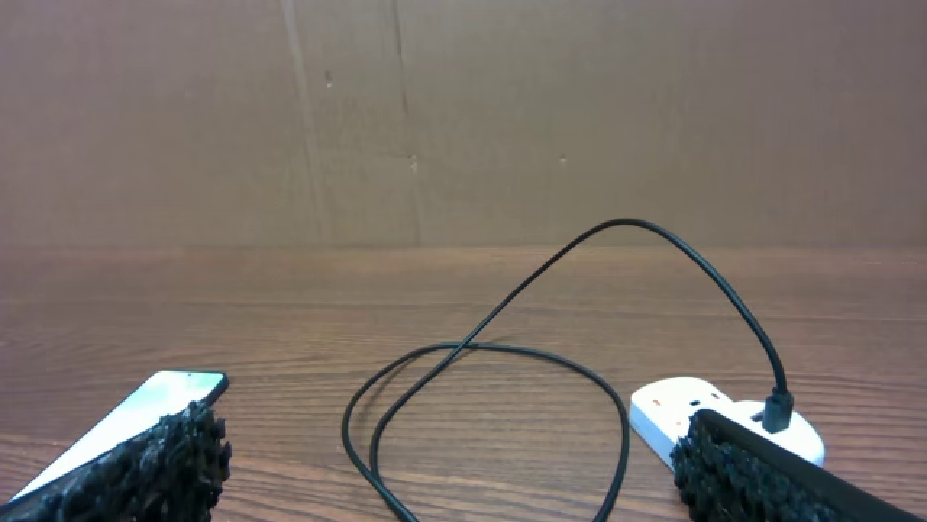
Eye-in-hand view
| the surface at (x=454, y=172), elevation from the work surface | 101 mm |
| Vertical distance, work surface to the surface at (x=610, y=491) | 0 mm |
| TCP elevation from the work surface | 189 mm |
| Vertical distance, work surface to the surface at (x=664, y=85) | 194 mm |
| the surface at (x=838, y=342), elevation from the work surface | 0 mm |
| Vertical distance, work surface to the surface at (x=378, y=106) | 187 mm |
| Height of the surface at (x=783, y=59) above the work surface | 213 mm |
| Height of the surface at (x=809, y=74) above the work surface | 197 mm |
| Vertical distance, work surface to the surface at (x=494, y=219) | 36 mm |
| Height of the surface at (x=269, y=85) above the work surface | 223 mm |
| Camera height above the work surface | 261 mm |
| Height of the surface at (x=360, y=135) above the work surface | 153 mm |
